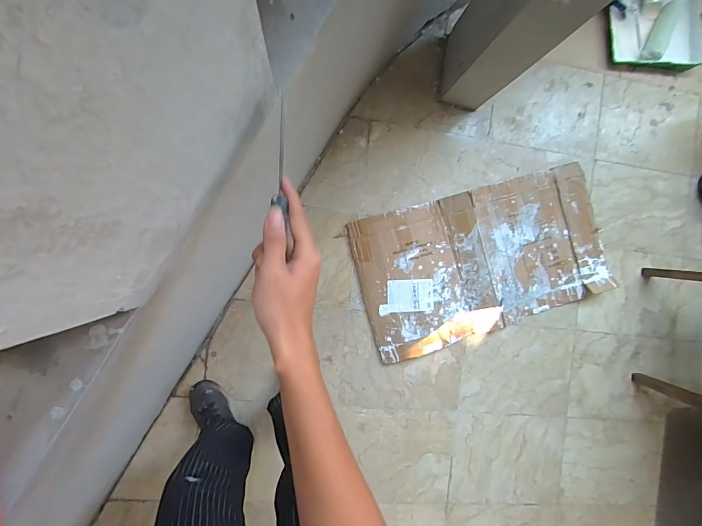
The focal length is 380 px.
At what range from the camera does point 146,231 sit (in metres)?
0.294

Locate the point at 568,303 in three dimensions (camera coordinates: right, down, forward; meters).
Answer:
(0.767, 0.141, 1.308)

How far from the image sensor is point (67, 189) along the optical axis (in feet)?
0.604

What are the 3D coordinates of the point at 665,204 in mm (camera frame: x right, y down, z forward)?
(1135, -210, 1311)

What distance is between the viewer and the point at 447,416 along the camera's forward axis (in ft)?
4.182

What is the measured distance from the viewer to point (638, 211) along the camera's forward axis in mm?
1291

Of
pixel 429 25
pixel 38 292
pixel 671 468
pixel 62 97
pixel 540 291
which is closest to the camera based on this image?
pixel 62 97

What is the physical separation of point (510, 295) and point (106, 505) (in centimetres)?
137.3

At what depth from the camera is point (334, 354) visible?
1.218 metres

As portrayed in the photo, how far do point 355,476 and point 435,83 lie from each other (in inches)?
46.74

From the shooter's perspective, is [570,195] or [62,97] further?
[570,195]

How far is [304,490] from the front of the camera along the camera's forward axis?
1.085ft

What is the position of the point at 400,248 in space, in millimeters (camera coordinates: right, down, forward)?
(157, -47, 1188)

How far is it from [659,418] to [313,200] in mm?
1464

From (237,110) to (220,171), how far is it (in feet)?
0.221

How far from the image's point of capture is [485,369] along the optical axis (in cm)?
128.2

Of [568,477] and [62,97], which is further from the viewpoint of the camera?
[568,477]

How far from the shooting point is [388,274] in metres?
1.192

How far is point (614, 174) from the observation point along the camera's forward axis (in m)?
1.261

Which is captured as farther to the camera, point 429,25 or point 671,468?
point 671,468

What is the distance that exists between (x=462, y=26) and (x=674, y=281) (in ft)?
3.804

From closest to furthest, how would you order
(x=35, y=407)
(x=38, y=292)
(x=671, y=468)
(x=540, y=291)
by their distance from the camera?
(x=38, y=292) < (x=35, y=407) < (x=540, y=291) < (x=671, y=468)

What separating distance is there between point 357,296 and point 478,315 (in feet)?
1.340
